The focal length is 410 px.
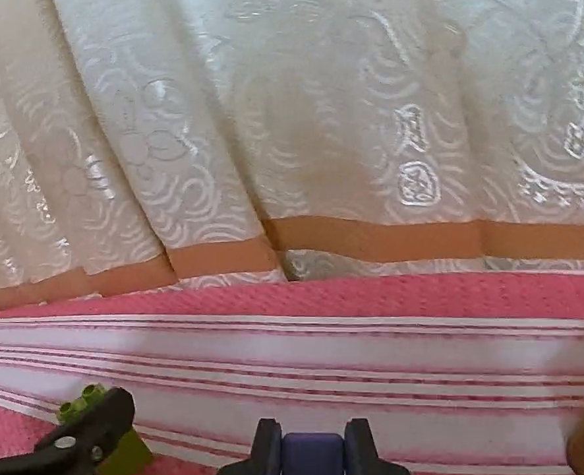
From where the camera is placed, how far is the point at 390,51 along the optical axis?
212mm

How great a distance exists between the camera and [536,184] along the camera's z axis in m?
0.24

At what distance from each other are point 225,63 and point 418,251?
0.20m

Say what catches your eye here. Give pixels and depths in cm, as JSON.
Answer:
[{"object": "striped cloth", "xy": [371, 348], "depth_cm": 22.3}]

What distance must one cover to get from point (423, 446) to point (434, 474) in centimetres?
1.6

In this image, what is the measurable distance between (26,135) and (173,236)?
0.16 m

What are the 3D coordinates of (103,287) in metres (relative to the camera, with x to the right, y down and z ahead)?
(-0.182, 0.041, 0.359)

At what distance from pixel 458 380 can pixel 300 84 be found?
0.20 m

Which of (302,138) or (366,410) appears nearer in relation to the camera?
(366,410)

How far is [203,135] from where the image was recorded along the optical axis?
26.4 cm

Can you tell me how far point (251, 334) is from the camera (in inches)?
10.24

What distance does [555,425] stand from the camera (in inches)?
5.66

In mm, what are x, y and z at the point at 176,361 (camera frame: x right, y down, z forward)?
(-77, 79, 252)

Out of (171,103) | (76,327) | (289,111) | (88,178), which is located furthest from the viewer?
(76,327)

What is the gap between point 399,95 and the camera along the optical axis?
22.5cm

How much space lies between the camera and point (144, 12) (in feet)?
0.73

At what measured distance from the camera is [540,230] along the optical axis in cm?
25.2

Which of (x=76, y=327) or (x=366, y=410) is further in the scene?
(x=76, y=327)
